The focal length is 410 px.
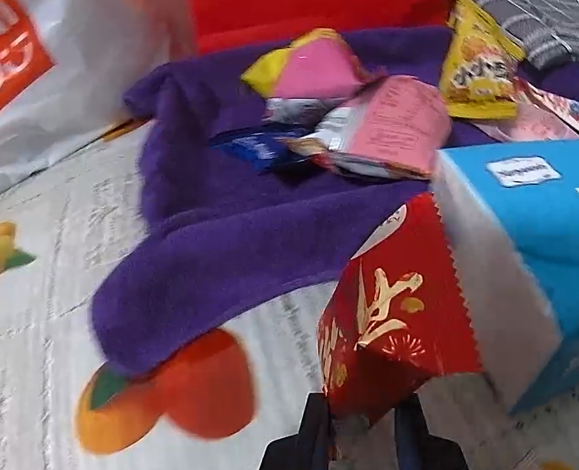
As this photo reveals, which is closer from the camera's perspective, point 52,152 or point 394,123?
point 394,123

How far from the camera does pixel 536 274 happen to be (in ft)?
0.328

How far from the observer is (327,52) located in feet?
0.674

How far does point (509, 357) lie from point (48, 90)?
32.1 centimetres

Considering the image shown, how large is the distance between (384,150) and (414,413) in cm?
11.2

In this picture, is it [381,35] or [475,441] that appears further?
[381,35]

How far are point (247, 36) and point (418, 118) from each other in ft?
0.647

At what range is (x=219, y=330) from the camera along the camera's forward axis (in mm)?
166

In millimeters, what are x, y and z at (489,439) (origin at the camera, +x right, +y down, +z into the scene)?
(70, 72, 119)

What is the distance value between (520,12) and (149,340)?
0.380 meters

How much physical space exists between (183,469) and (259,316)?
7.1 centimetres

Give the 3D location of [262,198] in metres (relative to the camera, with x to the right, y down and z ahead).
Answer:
(-0.014, -0.019, 0.209)

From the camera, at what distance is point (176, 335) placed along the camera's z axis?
0.159 m

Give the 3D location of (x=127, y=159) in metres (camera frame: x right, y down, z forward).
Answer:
(-0.116, -0.056, 0.272)

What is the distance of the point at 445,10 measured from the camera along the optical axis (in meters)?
0.322

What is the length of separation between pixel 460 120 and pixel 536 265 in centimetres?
18.0

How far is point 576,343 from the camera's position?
0.091 metres

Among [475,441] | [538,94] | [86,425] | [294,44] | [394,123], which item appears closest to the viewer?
[475,441]

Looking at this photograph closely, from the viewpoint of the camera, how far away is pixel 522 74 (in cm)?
29.3

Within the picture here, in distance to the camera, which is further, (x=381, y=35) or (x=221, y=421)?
(x=381, y=35)

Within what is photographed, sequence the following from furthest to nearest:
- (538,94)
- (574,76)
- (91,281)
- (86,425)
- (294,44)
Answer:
(574,76), (538,94), (294,44), (91,281), (86,425)

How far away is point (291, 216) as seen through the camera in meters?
0.157

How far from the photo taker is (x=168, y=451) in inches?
5.20
